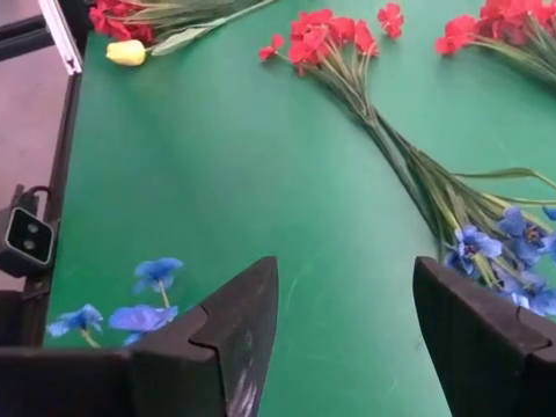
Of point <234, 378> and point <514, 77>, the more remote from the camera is point <514, 77>.
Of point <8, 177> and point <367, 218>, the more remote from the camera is point <8, 177>.
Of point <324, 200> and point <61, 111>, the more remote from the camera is point <61, 111>.
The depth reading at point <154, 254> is 33.6 cm.
